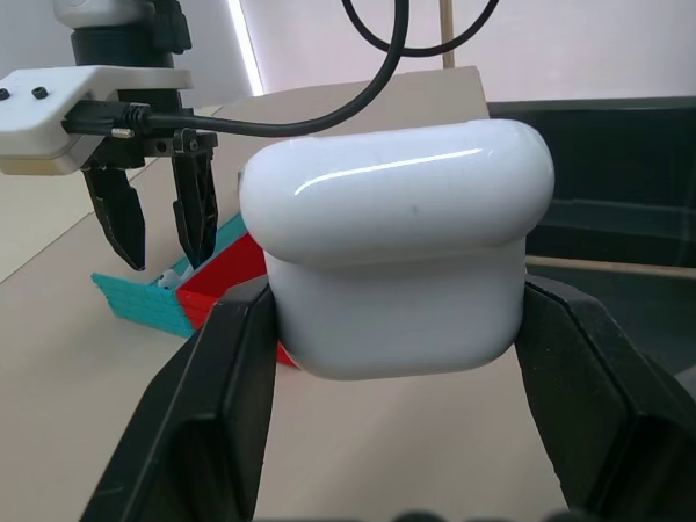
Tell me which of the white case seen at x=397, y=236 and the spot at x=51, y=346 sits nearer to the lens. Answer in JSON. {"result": "white case seen at x=397, y=236"}
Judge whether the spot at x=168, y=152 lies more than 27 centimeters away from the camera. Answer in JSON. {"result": false}
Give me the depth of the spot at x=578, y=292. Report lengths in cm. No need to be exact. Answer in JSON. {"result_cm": 8}
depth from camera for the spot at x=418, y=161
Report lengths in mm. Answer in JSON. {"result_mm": 69}
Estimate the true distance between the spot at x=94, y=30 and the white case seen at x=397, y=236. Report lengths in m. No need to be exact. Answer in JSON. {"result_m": 0.22}
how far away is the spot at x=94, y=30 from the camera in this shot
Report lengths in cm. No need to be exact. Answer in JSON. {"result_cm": 21}
